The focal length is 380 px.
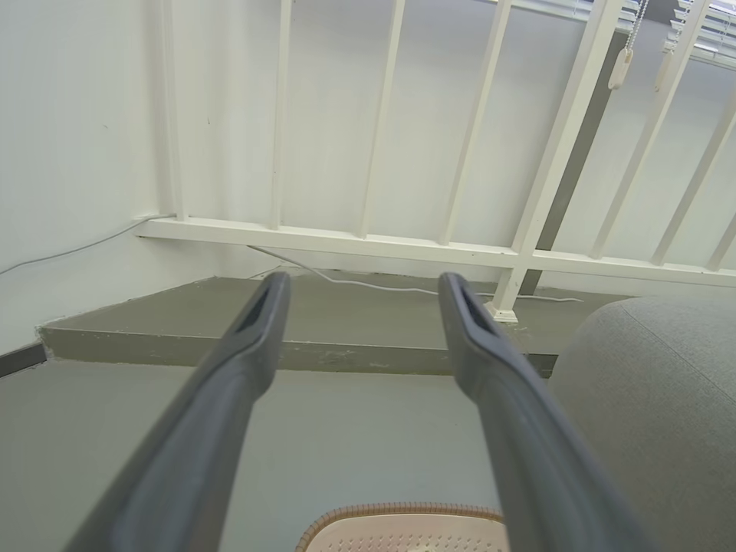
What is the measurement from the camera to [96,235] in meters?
0.650

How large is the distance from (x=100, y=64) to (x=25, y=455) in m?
0.609

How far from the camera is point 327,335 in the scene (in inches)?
30.41

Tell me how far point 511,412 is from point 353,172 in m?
0.940

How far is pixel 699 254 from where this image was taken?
1000 mm

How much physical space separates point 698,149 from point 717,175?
0.259 feet

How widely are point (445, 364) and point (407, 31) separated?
29.11 inches

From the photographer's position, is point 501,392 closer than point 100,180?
Yes

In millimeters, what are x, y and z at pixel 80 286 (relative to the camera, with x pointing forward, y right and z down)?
(667, -542, 20)

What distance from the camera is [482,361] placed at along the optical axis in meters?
0.080

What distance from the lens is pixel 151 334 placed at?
0.685 meters

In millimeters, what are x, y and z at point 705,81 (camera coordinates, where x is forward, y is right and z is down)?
(820, 763, -438)

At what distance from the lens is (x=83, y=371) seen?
0.669 meters

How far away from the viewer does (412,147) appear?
3.097 feet

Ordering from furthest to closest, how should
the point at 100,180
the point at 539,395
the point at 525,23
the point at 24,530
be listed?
the point at 525,23
the point at 100,180
the point at 24,530
the point at 539,395

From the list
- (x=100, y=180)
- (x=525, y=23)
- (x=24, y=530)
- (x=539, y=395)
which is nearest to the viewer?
(x=539, y=395)

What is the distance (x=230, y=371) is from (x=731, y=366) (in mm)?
597

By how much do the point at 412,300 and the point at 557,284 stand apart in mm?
505

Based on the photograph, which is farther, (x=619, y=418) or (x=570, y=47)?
(x=570, y=47)

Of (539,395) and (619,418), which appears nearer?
(539,395)

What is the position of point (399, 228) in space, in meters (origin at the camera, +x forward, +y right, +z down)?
(1.044, 0.086, -0.135)

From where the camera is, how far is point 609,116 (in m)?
0.916

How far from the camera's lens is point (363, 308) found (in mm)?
884
